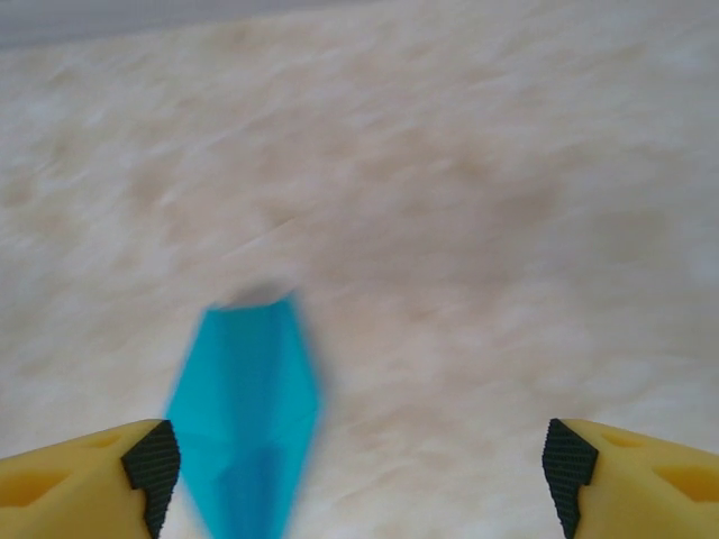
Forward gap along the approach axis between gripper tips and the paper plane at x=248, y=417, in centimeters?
To be level with the paper plane at x=248, y=417, the gripper must still advance 15.8 cm.
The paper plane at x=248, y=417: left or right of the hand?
To grasp the paper plane at x=248, y=417, the jaws have to slide left.
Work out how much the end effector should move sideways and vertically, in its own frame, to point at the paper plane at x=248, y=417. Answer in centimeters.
To line the gripper up with the paper plane at x=248, y=417 in its own frame, it should move 7.5 cm to the left and 14.4 cm down.
